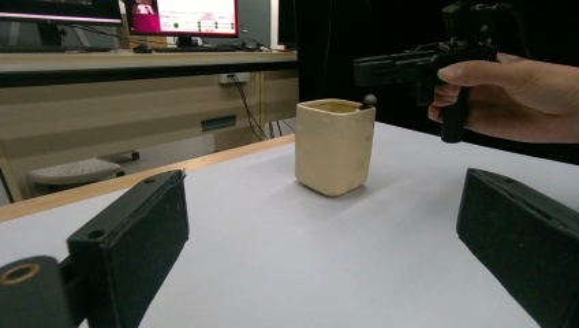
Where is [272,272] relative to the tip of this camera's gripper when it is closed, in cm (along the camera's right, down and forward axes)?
(-2.5, 8.6, 14.2)

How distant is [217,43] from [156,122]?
2.757ft

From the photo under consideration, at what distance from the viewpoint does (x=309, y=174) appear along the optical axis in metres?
0.385

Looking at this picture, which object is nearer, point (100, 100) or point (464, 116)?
point (464, 116)

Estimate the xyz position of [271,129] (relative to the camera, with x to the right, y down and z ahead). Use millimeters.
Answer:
(-121, -220, 1886)

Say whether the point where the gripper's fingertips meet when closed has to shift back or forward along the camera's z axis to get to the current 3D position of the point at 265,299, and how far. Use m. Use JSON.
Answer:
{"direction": "forward", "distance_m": 0.114}

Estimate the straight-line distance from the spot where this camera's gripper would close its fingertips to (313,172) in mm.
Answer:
266

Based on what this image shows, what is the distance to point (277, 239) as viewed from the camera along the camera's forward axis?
0.976 ft

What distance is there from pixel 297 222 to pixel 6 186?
1310 mm

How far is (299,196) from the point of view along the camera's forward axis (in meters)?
0.385

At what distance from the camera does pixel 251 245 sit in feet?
0.949

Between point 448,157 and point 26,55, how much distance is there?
56.12 inches

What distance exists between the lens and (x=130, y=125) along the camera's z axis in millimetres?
1338

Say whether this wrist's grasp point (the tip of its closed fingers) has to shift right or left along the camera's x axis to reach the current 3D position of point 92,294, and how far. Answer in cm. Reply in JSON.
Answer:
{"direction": "left", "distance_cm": 5.1}

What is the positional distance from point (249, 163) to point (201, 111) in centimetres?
115.0

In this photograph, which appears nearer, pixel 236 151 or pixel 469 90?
pixel 469 90

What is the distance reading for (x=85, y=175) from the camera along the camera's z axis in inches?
63.78

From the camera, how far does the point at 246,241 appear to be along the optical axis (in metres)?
0.295

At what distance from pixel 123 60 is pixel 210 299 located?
1250mm

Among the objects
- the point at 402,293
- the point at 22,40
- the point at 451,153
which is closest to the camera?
the point at 402,293

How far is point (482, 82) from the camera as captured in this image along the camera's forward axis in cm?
28.4

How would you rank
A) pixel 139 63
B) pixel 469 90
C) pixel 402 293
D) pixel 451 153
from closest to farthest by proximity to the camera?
pixel 402 293 < pixel 469 90 < pixel 451 153 < pixel 139 63

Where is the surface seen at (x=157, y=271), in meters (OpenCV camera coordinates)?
(-0.036, 0.029, 0.079)

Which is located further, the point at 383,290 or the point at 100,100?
the point at 100,100

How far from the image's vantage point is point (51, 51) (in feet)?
4.122

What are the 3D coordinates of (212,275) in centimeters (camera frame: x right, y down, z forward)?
(-6.6, 9.5, 25.1)

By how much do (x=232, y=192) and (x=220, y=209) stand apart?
4.5 cm
